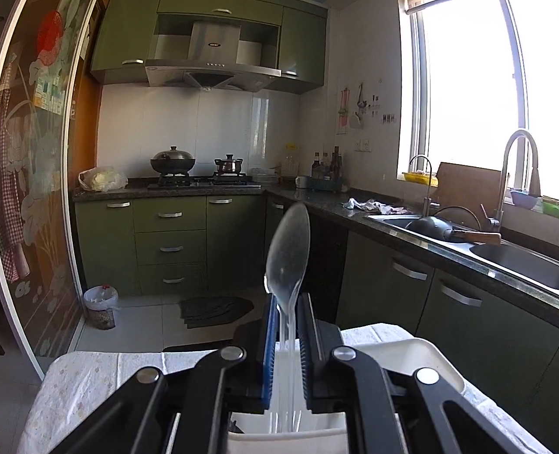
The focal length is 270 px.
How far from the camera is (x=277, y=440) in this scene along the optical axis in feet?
0.297

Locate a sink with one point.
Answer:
[523, 259]

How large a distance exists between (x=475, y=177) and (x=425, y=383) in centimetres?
125.6

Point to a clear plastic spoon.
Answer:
[288,252]

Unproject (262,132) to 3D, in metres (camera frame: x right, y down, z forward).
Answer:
(-0.147, -0.828, 2.238)

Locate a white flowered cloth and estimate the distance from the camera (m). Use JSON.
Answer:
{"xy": [83, 387], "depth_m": 0.232}

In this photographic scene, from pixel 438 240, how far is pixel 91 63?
7.190 feet

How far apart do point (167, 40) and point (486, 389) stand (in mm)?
2730

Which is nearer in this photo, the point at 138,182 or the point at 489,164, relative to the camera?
the point at 489,164

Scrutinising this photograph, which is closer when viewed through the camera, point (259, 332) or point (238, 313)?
point (259, 332)

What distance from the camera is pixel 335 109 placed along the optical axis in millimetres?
1899

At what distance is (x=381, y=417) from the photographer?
0.049m

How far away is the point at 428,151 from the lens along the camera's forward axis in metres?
1.374

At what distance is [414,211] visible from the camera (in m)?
1.234

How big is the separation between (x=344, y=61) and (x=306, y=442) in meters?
2.189

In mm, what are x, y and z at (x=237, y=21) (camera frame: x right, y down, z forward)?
(-324, -1548, 1563)

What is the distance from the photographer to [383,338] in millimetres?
401

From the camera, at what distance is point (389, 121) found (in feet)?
4.748

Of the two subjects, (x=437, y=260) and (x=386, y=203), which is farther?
(x=386, y=203)

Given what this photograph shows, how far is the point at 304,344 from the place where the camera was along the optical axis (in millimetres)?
85
